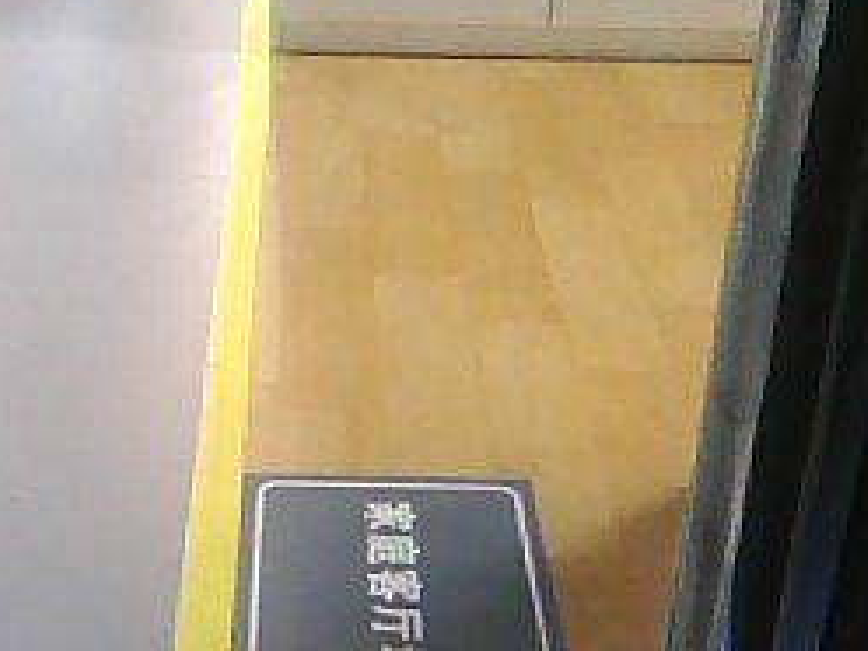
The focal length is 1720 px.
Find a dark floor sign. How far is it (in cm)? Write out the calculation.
Position in the image: (386, 586)
Endpoints: (239, 619), (558, 625)
Span in pixels = √((558 - 239)² + (625 - 619)²) = 319 px
Real span ≈ 29.6 cm
Distance from the camera = focal length × real span / span in pixels = 1720 × 29.6 / 319 = 159.6 cm
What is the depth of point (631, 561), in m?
1.690
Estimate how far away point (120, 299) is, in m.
2.156
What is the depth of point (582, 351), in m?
2.052
